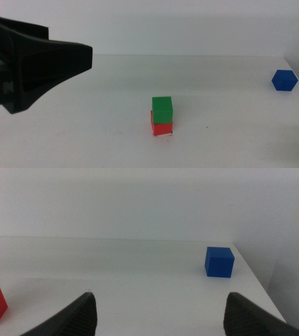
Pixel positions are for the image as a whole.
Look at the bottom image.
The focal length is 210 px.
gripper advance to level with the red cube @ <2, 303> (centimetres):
20.2
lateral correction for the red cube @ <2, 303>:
left
